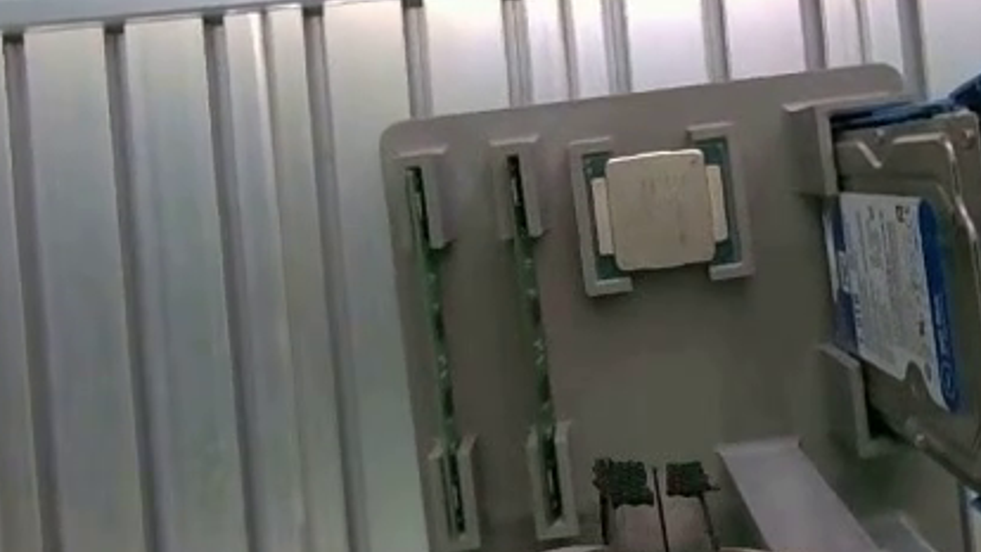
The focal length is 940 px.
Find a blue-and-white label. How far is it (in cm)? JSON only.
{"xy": [885, 238], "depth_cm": 29.2}
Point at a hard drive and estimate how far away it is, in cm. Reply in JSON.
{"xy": [958, 223], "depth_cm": 23.5}
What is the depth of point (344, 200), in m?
0.37
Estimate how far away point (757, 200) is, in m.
0.37
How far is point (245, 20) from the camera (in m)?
0.37
